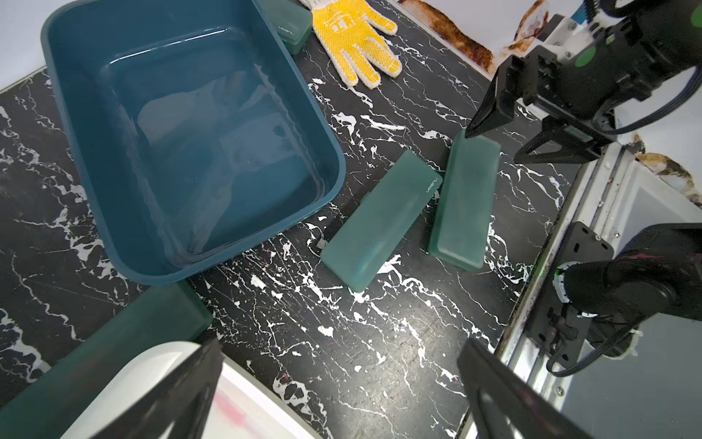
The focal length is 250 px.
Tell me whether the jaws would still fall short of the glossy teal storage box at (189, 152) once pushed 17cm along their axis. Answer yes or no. yes
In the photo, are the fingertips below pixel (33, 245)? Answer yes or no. yes
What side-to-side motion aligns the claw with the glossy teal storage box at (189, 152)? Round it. 8in to the left
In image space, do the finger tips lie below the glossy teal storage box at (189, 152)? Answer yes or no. yes
